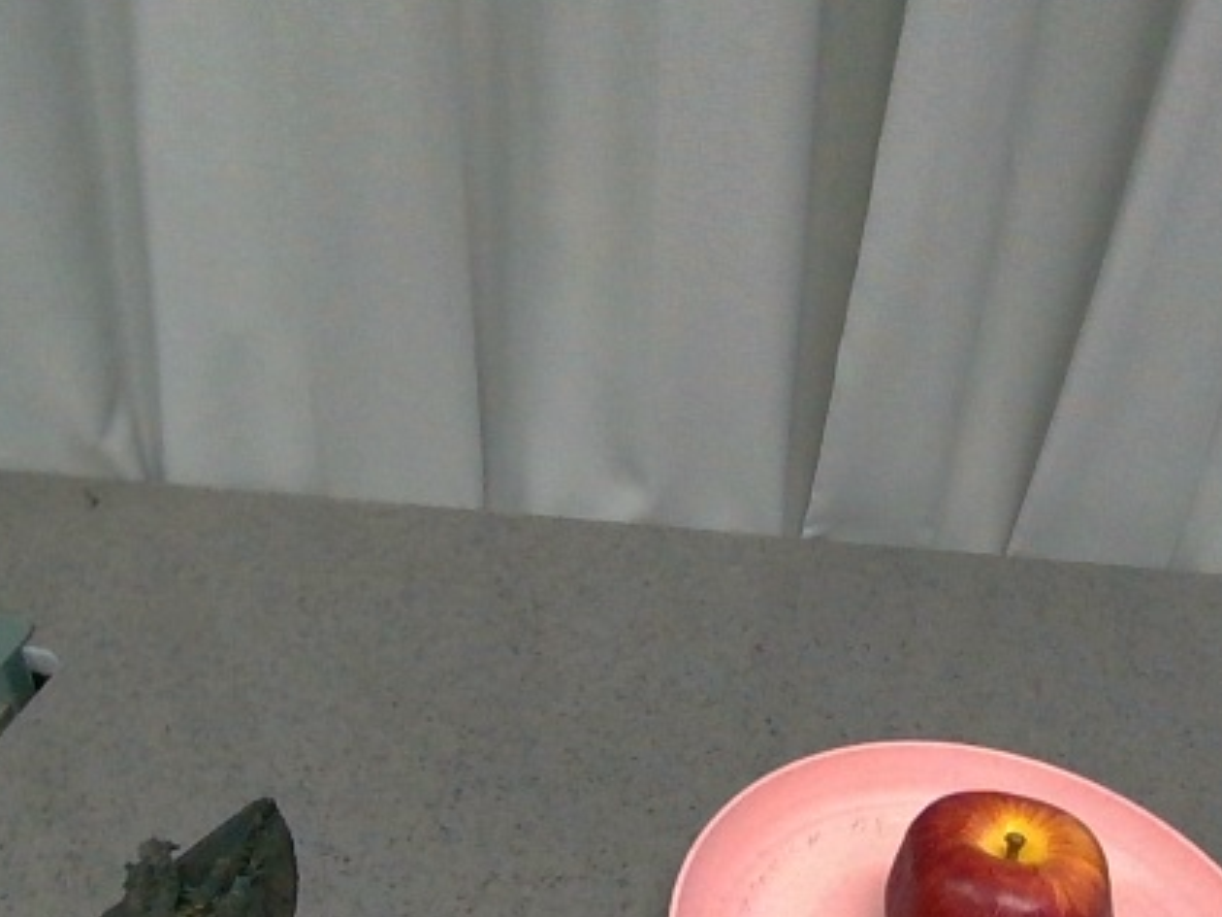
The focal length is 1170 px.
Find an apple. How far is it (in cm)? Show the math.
Location: (999, 886)
Opposite edges: (885, 915), (1112, 915)
Size in pixels = 1112 − 885 = 227 px
Actual size ≈ 7.4 cm
Distance = focal length × actual size ÷ size in pixels = 1170 × 7.4 ÷ 227 = 38.1 cm
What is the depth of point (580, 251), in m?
0.645
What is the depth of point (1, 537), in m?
0.683
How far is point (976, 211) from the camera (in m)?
0.605
